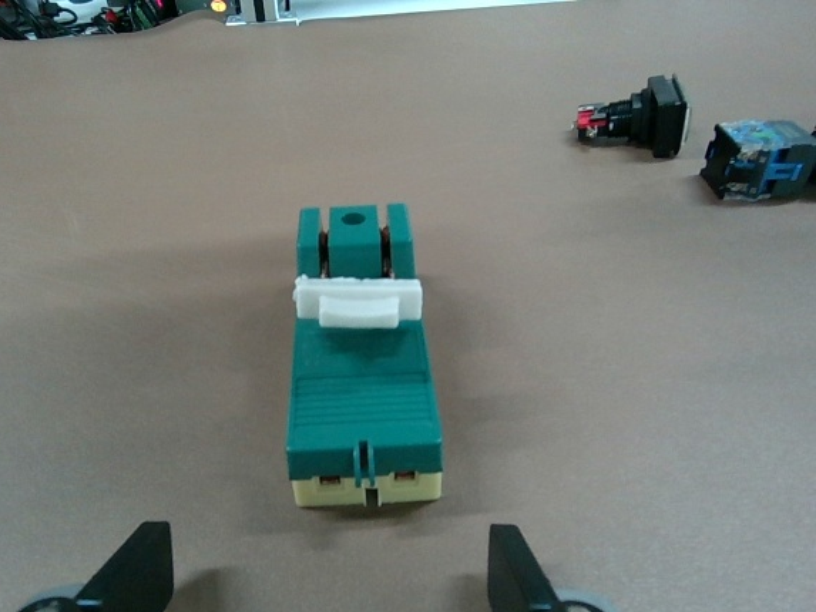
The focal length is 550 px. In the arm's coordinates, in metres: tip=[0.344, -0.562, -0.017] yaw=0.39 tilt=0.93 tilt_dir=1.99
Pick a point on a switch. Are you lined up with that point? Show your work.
Switch: pixel (363, 384)
Spot straight below the gripper: (330, 556)
Gap right in the picture ≈ 0.012 m
Gap up in the picture ≈ 0.034 m
Picture right, in the arm's axes = (cos(yaw), sin(yaw)) = (cos(0.39), sin(0.39)) = (0.925, 0.380)
Picture up, in the arm's axes = (-sin(yaw), cos(yaw)) = (-0.380, 0.925)
Move = gap right · picture right + gap up · picture up = 0.012 · (0.925, 0.380) + 0.034 · (-0.380, 0.925) = (-0.002, 0.036) m
New position = tip + move = (0.344, -0.562) + (-0.002, 0.036) = (0.342, -0.526) m
Distance to move = √((-0.002)² + 0.036²) = 0.036 m
Lined up (within 0.02 m)? 0.036 ≥ 0.02, so no
